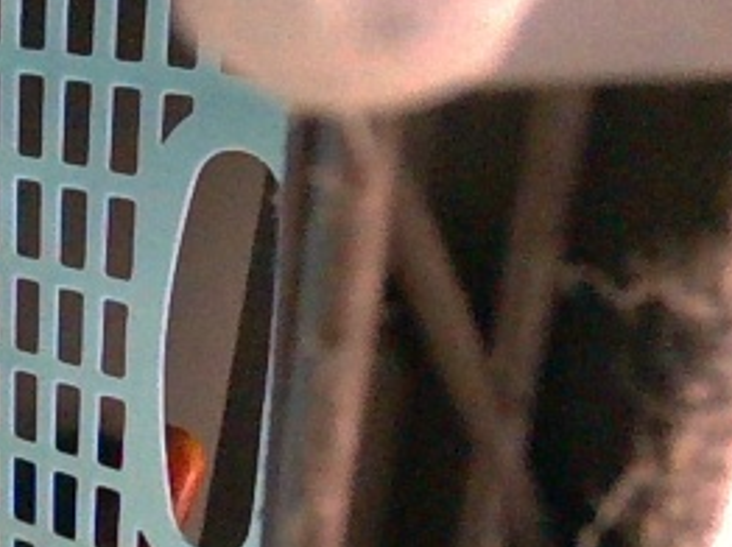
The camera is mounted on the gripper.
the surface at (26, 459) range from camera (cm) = 30.5
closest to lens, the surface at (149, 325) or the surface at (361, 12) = surface at (361, 12)
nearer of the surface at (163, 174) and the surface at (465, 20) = surface at (465, 20)
